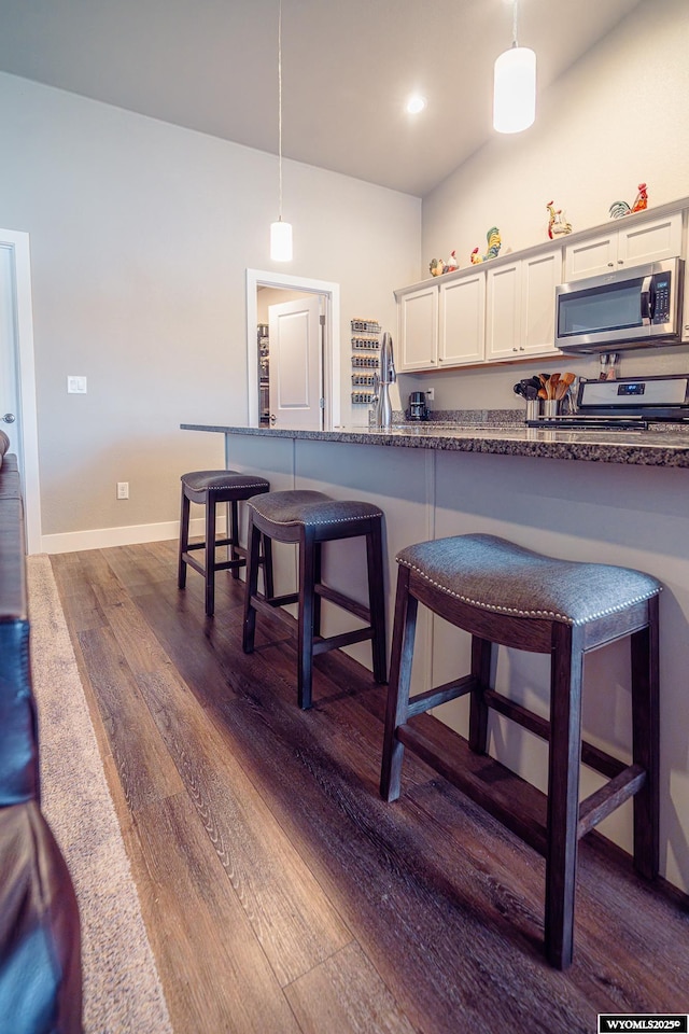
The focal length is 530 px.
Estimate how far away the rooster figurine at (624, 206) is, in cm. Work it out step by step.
Edges: (610, 218), (648, 192)
True size ≈ 29.4 cm
Size in the image = √((648 − 610)² + (218 − 192)²) = 46 px
Depth = focal length × true size ÷ size in the image = 530 × 29.4 ÷ 46 = 338.7 cm
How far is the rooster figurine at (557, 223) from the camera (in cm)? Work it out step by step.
Edges: (552, 201), (554, 239)
True size ≈ 27.7 cm
Size in the image = √((554 − 552)² + (239 − 201)²) = 38 px
Depth = focal length × true size ÷ size in the image = 530 × 27.7 ÷ 38 = 386.3 cm
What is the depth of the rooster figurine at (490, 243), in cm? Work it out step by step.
Edges: (499, 230), (471, 264)
True size ≈ 35.4 cm
Size in the image = √((499 − 471)² + (264 − 230)²) = 44 px
Depth = focal length × true size ÷ size in the image = 530 × 35.4 ÷ 44 = 426.4 cm
